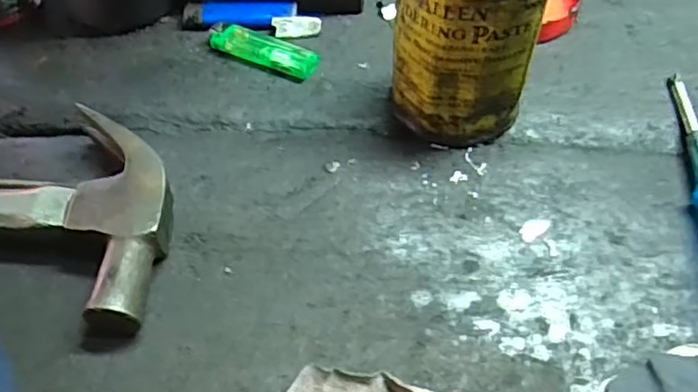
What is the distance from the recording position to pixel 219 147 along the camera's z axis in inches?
15.10

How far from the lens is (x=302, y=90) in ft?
1.347

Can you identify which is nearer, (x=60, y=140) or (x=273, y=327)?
(x=273, y=327)

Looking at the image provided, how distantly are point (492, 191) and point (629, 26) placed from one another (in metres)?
0.186

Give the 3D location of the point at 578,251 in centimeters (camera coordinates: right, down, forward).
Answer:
(11.3, 2.8, 33.4)

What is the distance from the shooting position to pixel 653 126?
389 mm

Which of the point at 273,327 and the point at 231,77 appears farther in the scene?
the point at 231,77

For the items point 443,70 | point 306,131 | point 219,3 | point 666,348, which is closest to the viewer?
point 666,348

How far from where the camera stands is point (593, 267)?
32.8 centimetres

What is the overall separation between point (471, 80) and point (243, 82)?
0.496ft

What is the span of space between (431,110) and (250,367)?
0.557 ft

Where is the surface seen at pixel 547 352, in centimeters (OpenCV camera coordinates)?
(8.8, 7.0, 29.9)

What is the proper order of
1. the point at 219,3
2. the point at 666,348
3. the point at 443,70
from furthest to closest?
the point at 219,3, the point at 443,70, the point at 666,348

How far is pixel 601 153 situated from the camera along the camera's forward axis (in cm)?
38.0

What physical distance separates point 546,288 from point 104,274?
0.701 feet

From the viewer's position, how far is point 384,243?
33.7cm

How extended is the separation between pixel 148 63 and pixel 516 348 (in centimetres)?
29.6

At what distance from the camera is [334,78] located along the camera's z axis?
41.7 cm

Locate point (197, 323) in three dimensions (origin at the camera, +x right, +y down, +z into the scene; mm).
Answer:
(-75, 63, 311)

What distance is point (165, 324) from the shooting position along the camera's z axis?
0.313 metres

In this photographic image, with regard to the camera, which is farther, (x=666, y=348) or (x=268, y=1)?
(x=268, y=1)

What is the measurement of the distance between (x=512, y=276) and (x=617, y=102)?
148 millimetres

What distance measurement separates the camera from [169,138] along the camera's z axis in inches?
15.39
